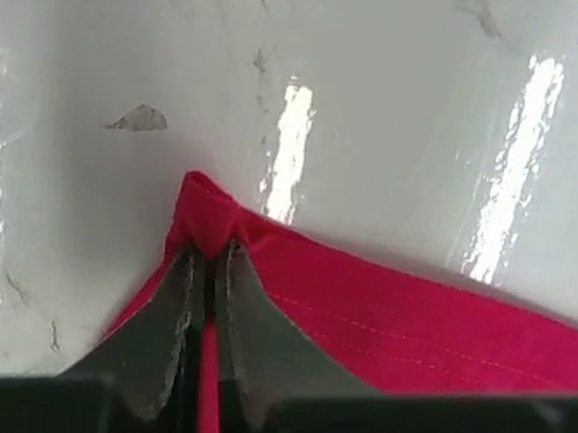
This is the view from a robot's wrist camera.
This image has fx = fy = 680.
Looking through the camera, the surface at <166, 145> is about 5.4 in away.
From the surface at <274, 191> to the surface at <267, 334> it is 2.3 in.
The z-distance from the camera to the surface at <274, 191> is 5.9 in.
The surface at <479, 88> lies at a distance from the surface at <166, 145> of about 2.7 in.
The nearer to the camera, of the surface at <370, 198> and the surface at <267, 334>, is the surface at <267, 334>.
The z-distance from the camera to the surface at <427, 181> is 6.2 in.
